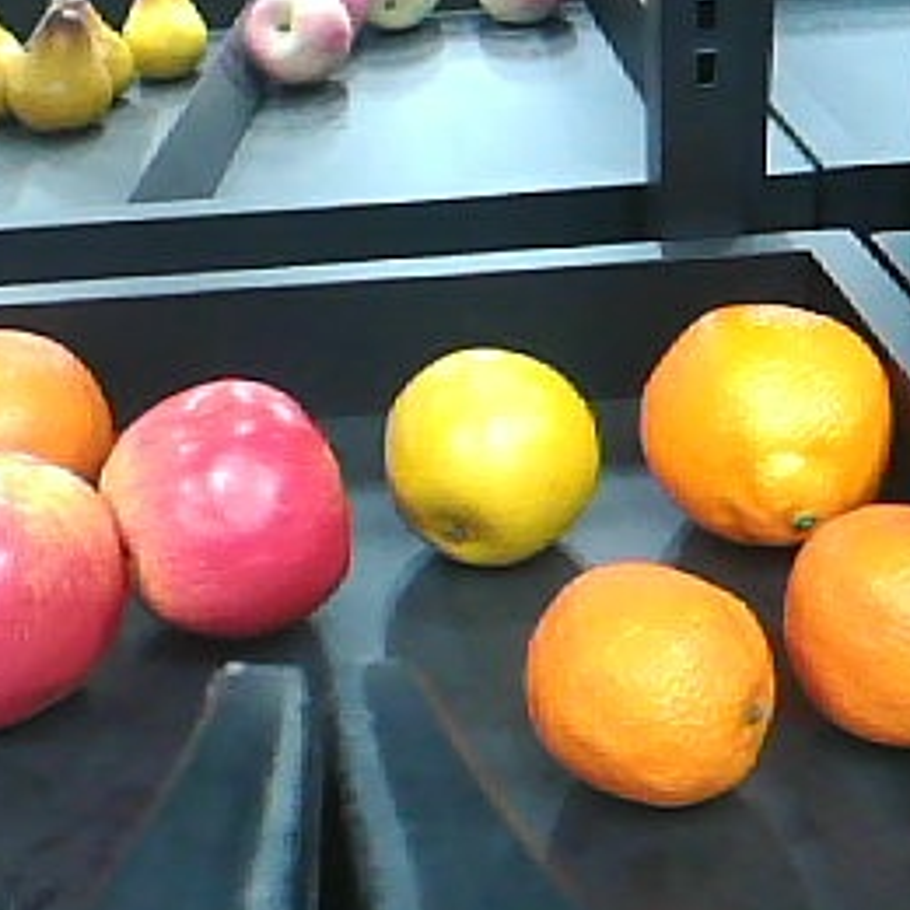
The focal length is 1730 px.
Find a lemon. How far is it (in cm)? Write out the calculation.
Location: (495, 435)
Endpoints: (493, 348), (493, 565)
Size in pixels = 565 − 348 = 217 px
True size ≈ 8.4 cm
Depth = focal length × true size ÷ size in pixels = 1730 × 8.4 ÷ 217 = 67.0 cm
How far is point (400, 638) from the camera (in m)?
0.643
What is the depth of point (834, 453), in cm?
63.8
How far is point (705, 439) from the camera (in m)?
0.653
